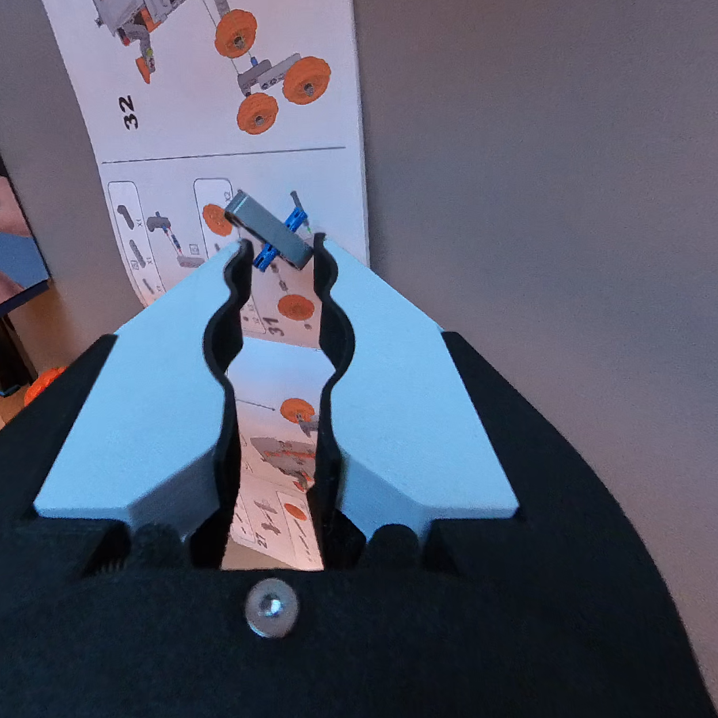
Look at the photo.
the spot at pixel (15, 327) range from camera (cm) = 30.3
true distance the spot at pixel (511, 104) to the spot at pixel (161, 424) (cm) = 11.3
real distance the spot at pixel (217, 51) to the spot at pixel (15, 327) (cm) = 27.9
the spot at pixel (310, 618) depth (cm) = 5.4
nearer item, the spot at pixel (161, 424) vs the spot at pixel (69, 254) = spot at pixel (161, 424)
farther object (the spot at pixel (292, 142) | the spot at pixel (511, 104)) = spot at pixel (292, 142)
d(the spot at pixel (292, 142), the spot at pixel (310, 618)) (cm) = 13.2
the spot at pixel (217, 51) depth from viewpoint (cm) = 13.1
